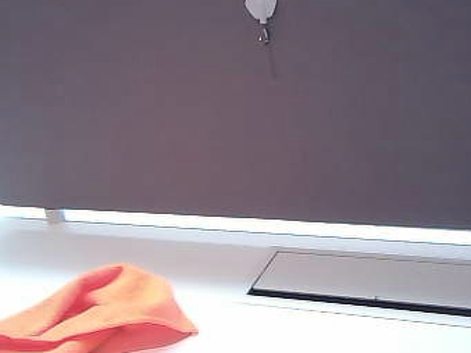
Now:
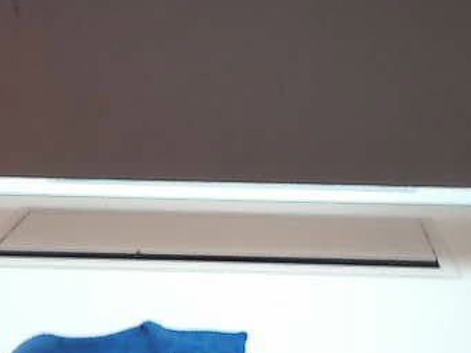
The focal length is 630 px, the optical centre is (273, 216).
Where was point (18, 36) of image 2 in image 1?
[274, 98]
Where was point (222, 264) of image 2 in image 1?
[459, 318]
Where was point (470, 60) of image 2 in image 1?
out of view
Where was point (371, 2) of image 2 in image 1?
out of view
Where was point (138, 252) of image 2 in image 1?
[376, 298]
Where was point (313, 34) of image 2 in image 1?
out of view
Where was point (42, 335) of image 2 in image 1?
out of view
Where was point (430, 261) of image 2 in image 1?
out of view
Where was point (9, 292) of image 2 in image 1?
[267, 331]
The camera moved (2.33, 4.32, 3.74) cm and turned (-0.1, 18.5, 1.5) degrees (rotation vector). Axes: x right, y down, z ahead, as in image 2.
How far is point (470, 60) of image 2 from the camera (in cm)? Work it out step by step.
Match in image 1: out of view, so can't triangulate
Estimated depth ≈ 57.6 cm
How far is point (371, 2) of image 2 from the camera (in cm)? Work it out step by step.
Match in image 1: out of view, so can't triangulate
Estimated depth ≈ 55.6 cm
